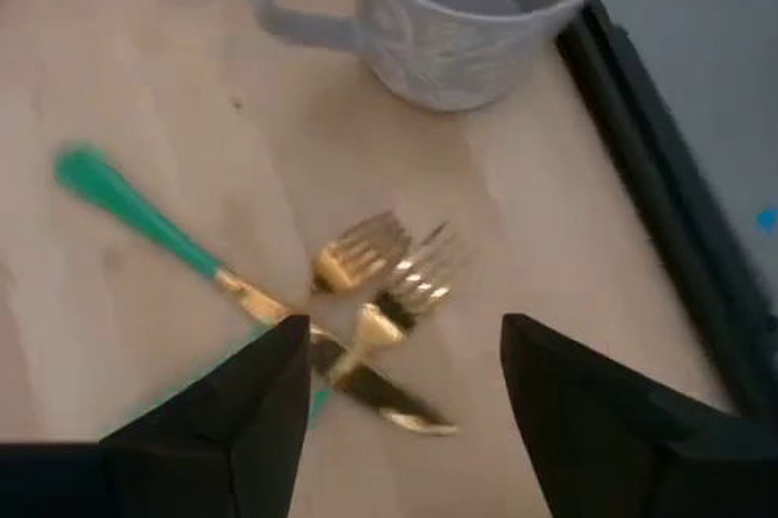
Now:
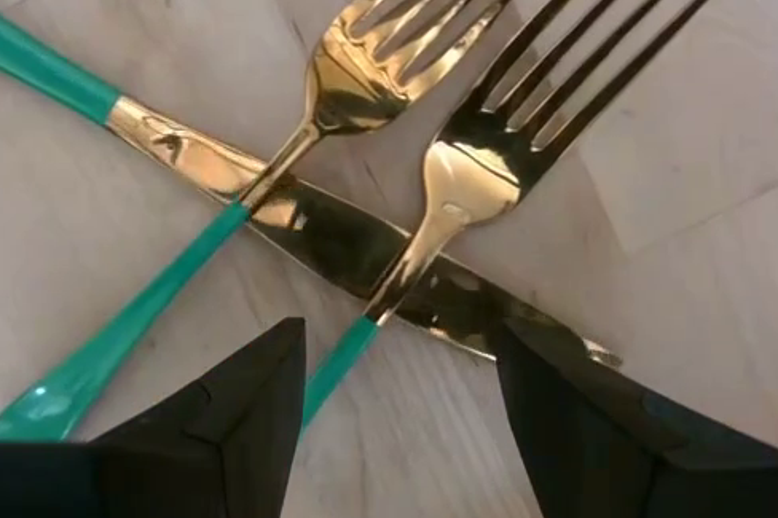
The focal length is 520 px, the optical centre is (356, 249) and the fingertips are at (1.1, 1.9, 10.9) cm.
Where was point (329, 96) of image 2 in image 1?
[318, 278]
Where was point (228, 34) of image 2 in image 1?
[276, 246]
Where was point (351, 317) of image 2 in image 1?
[316, 389]
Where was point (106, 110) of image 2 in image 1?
[212, 273]
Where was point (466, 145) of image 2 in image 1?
[378, 309]
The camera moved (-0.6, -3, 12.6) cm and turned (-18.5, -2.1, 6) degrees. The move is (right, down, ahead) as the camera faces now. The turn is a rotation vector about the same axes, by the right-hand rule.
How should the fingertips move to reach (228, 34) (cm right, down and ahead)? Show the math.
Same point in image 1: (276, 246)
Lens distortion: small
Corrected for the turn = (276, 246) rotated by (18.5, 2.1, -6) degrees = (283, 81)
Disparity in x = 283 − 228 = 55 px
Pixels from centre = 283 − 356 = -73 px
Depth = (focal length × move right − pixels from centre × move ahead) / disparity = (520 × (-0.6) − (-73) × 12.6) / 55 = (-312 − (-919.8)) / 55 = 607.8 / 55 = 11.1 cm
Right of the camera = (x − centre x) × depth / focal length = (228 − 356) × 11.1 / 520 = -2.7 cm
Down from the camera = (y − centre y) × depth / focal length = (34 − 249) × 11.1 / 520 = -4.6 cm
Offset = (right, down, depth) − fingertips = (-2.7, -4.6, 11.1) − (1.1, 1.9, 10.9) = (-3.8, -6.5, 0.2) cm
Between the fingers? no
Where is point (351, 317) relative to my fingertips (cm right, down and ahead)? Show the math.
Same point in image 1: (316, 389)
Lens distortion: small
Corrected for the turn = (316, 389) rotated by (18.5, 2.1, -6) degrees = (342, 220)
Disparity in y = 220 − 317 = -97 px
Pixels from centre = 220 − 249 = -29 px
Depth = (focal length × move down − pixels from centre × move ahead) / disparity = (520 × (-3) − (-29) × 12.6) / (-97) = (-1560 − (-365.4)) / (-97) = -1194.6 / (-97) = 12.3 cm
Right of the camera = (x − centre x) × depth / focal length = (351 − 356) × 12.3 / 520 = -0.1 cm
Down from the camera = (y − centre y) × depth / focal length = (317 − 249) × 12.3 / 520 = 1.6 cm
Offset = (right, down, depth) − fingertips = (-0.1, 1.6, 12.3) − (1.1, 1.9, 10.9) = (-1.2, -0.3, 1.4) cm
Between the fingers? maybe
